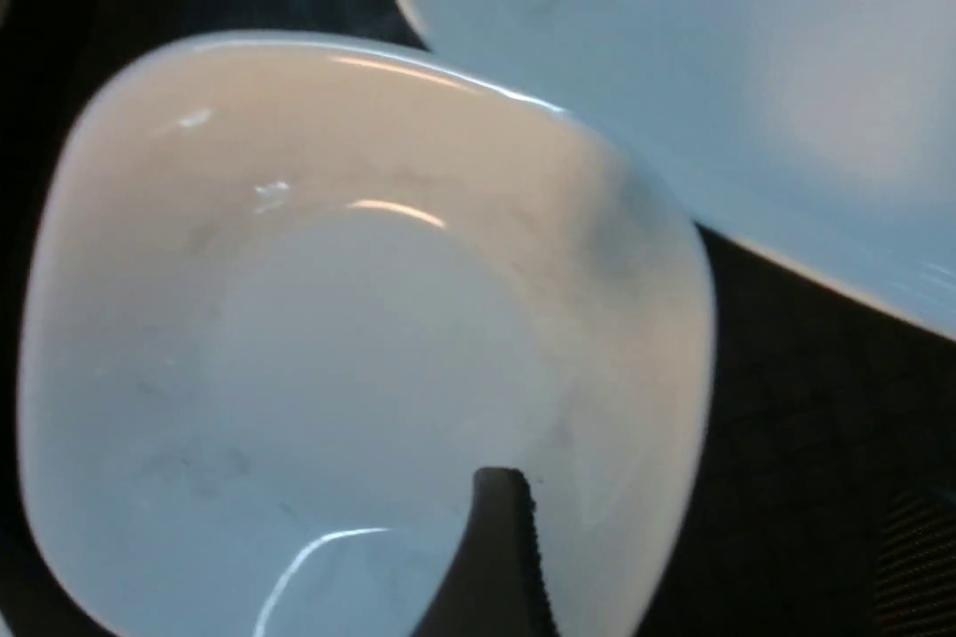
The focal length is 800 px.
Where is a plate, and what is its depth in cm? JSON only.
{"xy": [371, 290], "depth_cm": 17.4}
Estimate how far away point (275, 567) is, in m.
0.170
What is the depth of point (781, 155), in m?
0.167
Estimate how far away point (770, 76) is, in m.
0.167
